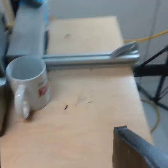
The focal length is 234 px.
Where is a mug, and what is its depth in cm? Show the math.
Location: (29, 86)
Edges: (22, 56), (36, 110)
Apparent size = sqrt((36 - 22)^2 + (110 - 56)^2) = 56 px
Physical size ≈ 12.2 cm
Distance = focal length * physical size / apparent size = 234 * 12.2 / 56 = 51.0 cm
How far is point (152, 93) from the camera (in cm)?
152.0
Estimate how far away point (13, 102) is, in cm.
54.3
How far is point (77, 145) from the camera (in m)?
0.449
